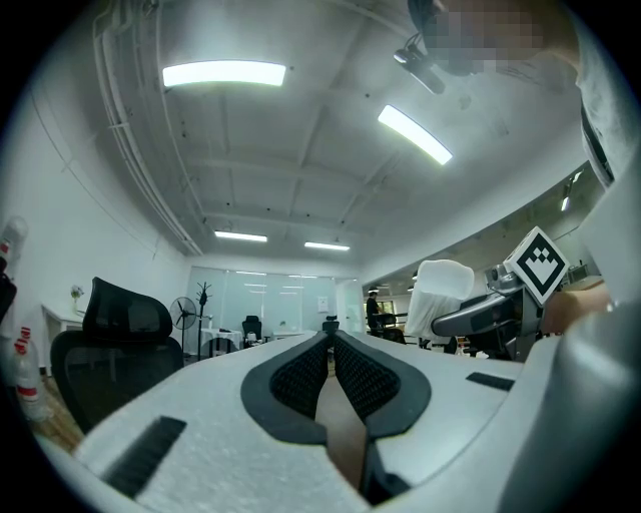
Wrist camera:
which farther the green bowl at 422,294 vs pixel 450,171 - Not in view.
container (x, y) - 441,296
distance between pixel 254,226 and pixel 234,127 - 2.66m.
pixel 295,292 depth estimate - 4.19m.
